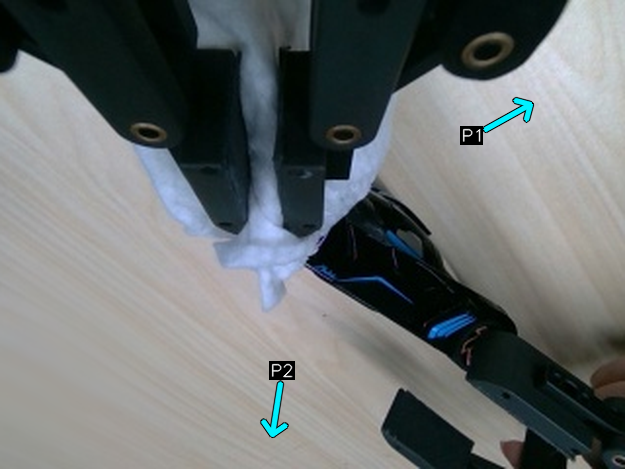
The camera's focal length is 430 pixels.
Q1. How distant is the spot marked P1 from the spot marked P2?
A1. 268 mm

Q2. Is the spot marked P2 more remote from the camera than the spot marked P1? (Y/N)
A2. Y

